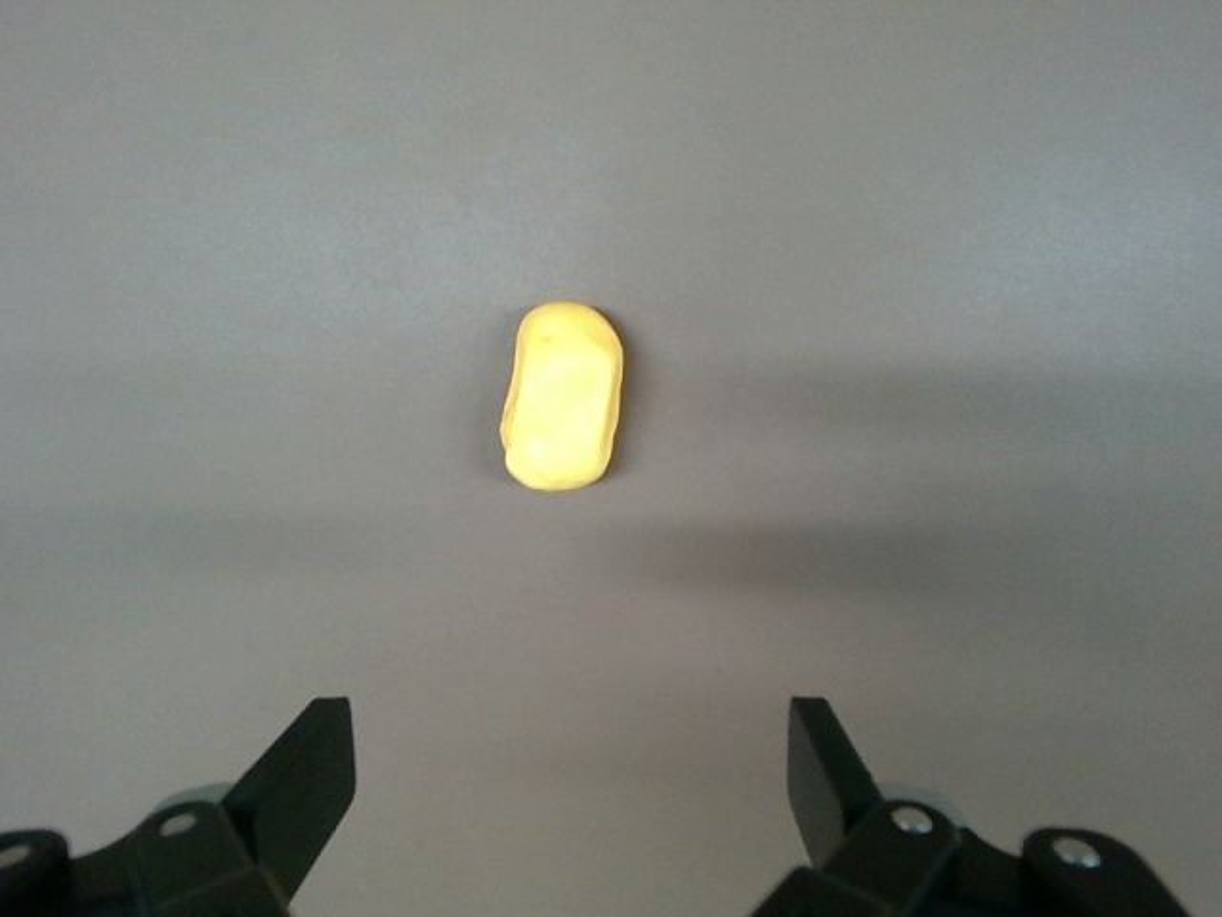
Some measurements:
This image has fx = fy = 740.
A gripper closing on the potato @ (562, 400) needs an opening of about 54 millimetres.
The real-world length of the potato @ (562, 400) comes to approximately 90 millimetres.
